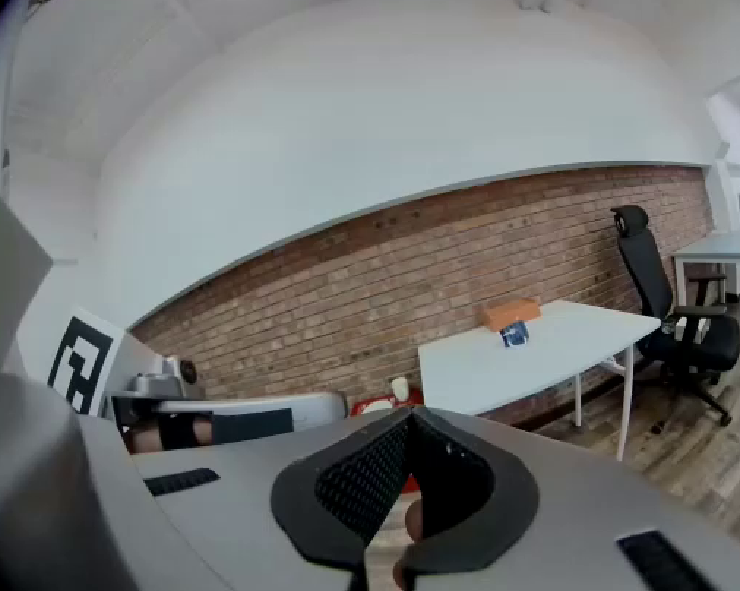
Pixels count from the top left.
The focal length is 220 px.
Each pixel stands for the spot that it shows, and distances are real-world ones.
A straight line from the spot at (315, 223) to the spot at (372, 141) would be 442mm long.
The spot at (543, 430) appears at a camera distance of 920mm.
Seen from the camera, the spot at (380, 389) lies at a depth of 1110mm.
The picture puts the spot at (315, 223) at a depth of 956mm.
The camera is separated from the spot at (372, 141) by 873mm.
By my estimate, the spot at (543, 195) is 884mm from the camera.
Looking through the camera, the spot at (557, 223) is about 880mm away.
